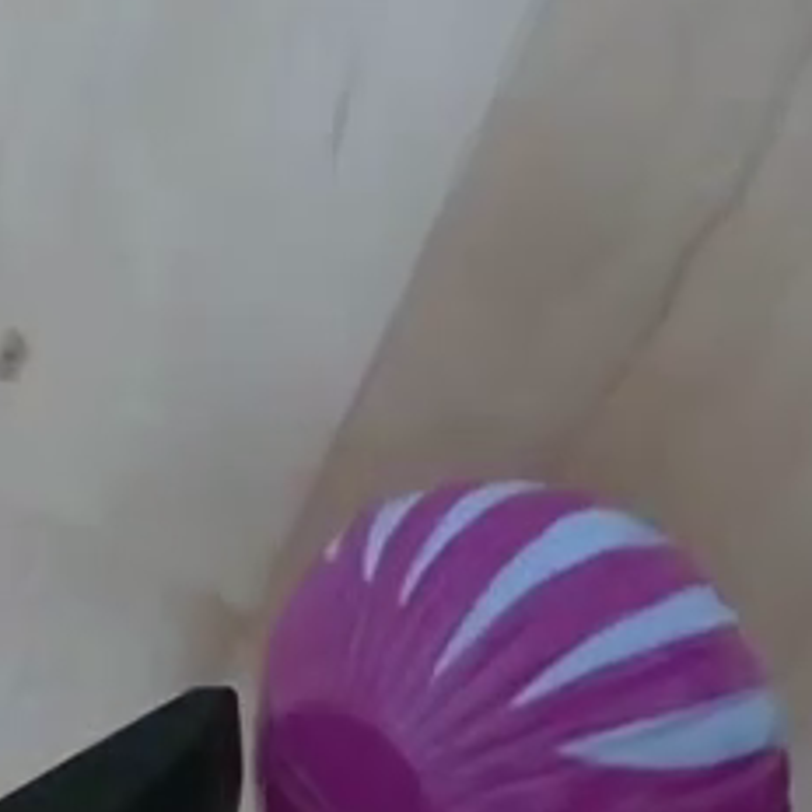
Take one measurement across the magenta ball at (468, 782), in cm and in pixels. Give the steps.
Physical span ~ 4.7 cm
Edge pixels: (260, 782), (789, 782)
Span in pixels = 789 - 260 = 529 px
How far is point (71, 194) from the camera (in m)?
0.125
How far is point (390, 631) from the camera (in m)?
0.099
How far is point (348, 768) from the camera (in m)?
0.098
